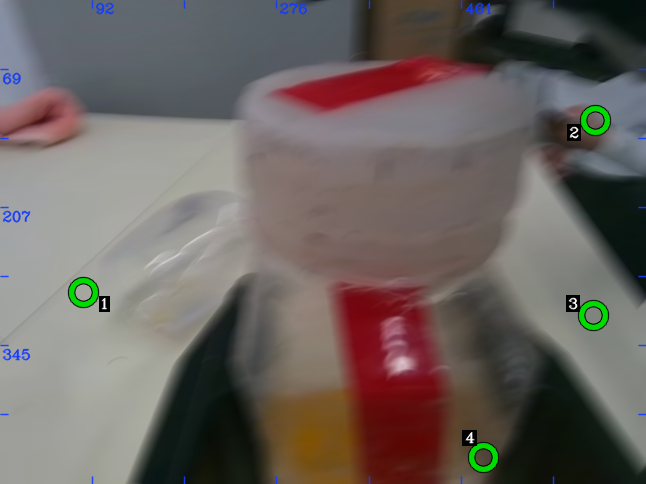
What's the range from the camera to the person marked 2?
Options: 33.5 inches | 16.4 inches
33.5 inches
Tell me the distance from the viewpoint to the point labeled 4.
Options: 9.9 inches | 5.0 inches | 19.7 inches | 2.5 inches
2.5 inches
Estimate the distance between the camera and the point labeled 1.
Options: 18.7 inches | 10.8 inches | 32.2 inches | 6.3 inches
10.8 inches
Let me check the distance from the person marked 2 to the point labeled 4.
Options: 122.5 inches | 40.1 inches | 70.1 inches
40.1 inches
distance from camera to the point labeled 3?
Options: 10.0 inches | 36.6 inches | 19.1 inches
10.0 inches
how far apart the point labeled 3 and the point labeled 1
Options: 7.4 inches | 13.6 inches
13.6 inches
